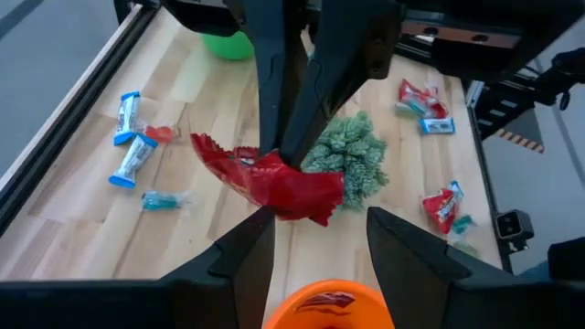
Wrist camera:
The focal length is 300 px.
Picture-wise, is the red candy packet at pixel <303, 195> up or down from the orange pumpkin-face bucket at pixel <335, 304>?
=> up
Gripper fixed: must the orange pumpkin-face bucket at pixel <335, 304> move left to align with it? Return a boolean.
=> true
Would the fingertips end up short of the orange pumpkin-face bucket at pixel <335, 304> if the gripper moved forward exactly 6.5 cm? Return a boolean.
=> true
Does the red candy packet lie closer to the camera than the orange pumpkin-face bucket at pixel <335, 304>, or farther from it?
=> closer
